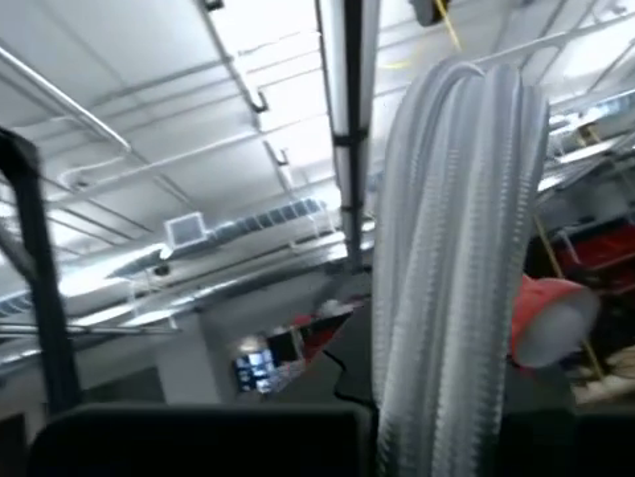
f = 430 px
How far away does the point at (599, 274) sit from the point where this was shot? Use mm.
Approximately 3602 millimetres.
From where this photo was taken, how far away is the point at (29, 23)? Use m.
Approximately 2.091 metres.
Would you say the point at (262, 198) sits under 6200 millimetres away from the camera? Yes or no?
Yes.
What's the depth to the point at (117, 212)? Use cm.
Approximately 379.5 centimetres.
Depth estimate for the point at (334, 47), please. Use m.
Approximately 1.455 metres.
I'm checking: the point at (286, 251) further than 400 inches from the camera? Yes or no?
No.
